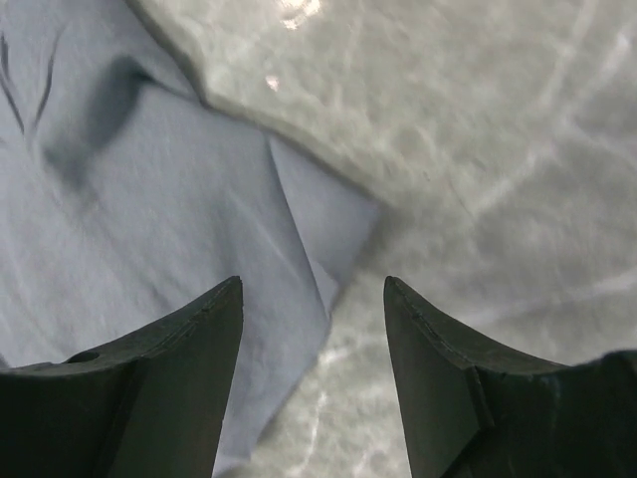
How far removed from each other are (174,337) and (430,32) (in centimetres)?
13.0

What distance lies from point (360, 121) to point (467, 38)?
4.8cm

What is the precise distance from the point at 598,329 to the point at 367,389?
11.5cm

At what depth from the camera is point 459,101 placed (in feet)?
0.48

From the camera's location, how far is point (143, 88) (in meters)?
0.17

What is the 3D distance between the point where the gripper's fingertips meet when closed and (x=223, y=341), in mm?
42

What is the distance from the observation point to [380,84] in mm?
150

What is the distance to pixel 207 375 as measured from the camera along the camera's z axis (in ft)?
0.34

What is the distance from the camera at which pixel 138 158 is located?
0.19 metres

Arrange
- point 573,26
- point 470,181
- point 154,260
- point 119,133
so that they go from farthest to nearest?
point 154,260 → point 119,133 → point 470,181 → point 573,26

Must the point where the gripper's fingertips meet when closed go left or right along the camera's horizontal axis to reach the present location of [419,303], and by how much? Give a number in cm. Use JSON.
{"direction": "right", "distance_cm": 3.2}

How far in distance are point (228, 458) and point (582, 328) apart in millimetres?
231

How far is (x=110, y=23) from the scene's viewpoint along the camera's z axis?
16.2 centimetres

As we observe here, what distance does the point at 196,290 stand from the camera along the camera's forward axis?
211 mm

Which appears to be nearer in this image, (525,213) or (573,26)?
(573,26)

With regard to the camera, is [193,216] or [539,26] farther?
[193,216]

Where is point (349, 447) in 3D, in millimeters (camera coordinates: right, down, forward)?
(14, 128, 236)

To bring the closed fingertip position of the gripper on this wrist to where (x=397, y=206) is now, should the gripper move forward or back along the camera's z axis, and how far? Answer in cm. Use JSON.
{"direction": "forward", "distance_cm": 1.9}

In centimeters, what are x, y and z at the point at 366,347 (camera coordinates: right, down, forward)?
(2.1, 5.7, 20.2)

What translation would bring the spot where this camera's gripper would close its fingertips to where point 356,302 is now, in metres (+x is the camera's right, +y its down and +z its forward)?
(0.020, 0.014, 0.043)

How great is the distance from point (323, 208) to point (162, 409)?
0.373 feet

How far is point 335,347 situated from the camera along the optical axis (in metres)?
0.21

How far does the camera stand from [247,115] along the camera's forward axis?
0.544 ft

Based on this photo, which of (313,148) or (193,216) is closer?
(313,148)

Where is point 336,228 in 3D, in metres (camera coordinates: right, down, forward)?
(0.005, -0.004, 0.178)

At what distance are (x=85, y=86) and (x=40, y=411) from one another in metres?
0.17

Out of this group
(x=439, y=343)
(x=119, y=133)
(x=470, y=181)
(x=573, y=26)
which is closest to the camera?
(x=439, y=343)
